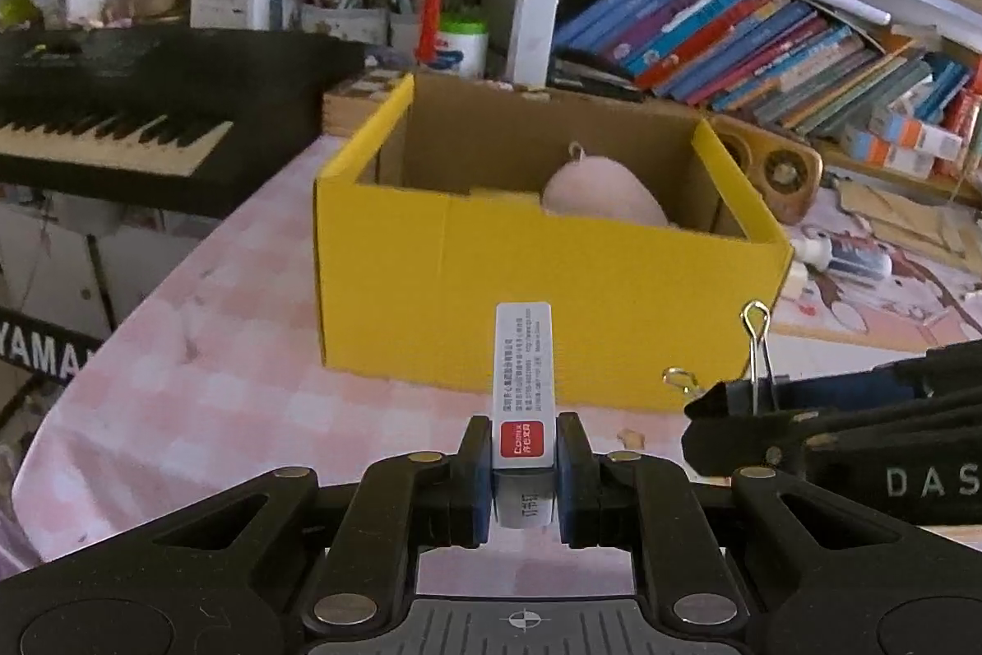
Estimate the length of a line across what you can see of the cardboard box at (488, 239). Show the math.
Real span ≈ 23.6 cm
Endpoints: (315, 216), (784, 279)
Span in the image = √((784 − 315)² + (279 − 216)²) = 473 px
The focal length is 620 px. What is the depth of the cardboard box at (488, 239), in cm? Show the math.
Distance from the camera = focal length × real span ÷ span in the image = 620 × 23.6 ÷ 473 = 30.9 cm
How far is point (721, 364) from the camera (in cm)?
32.8
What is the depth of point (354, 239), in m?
0.291
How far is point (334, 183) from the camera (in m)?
0.277
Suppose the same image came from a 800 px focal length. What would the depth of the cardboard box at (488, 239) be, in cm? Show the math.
Distance from the camera = focal length × real span ÷ span in the image = 800 × 23.6 ÷ 473 = 39.9 cm
